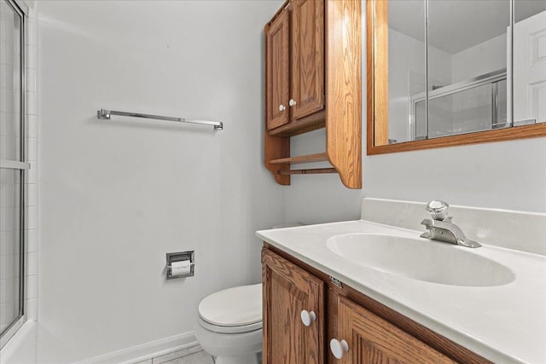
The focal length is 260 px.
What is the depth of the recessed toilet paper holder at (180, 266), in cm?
154.4
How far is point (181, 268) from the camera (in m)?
1.533
